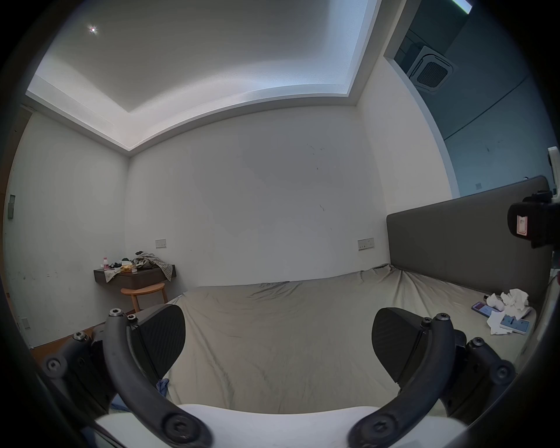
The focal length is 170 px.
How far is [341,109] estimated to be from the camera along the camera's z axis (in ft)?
5.180

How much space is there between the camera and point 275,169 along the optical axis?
1571 mm

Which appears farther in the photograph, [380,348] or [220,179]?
[220,179]

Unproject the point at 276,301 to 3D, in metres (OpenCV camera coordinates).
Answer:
(-0.028, 0.518, 1.054)

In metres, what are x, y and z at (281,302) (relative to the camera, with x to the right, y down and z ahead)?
(0.011, 0.510, 1.023)

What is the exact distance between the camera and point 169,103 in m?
1.451

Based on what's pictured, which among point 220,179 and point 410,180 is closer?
point 410,180

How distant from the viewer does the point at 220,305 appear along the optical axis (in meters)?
1.031

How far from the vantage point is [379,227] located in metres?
1.463

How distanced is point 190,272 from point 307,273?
1210 mm

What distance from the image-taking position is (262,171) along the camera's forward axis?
1578 millimetres

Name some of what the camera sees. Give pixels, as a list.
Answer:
- cluttered wall shelf (132, 277)

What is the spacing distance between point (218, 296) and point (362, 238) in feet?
4.598

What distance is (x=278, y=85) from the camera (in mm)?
1581

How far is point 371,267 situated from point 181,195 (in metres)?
2.134

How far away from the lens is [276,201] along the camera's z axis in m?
1.548

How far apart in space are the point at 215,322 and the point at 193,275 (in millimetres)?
968

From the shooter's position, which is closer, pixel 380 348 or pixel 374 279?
pixel 380 348
